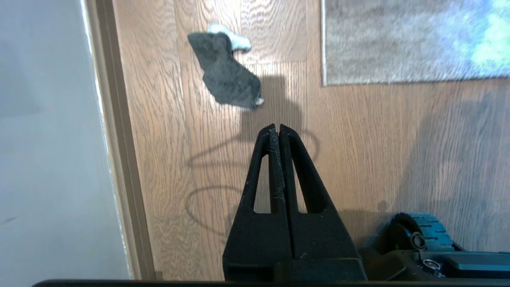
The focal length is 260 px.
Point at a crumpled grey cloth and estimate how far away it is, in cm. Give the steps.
Position in the image: (226, 78)
Edges: (196, 33), (251, 108)
Size in pixels = √((251 - 196)² + (108 - 33)²) = 93 px
Real size ≈ 17.1 cm
Depth = focal length · real size / size in pixels = 260 · 17.1 / 93 = 47.8 cm
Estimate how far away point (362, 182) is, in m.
0.575
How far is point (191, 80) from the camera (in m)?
0.523
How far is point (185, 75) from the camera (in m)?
0.521
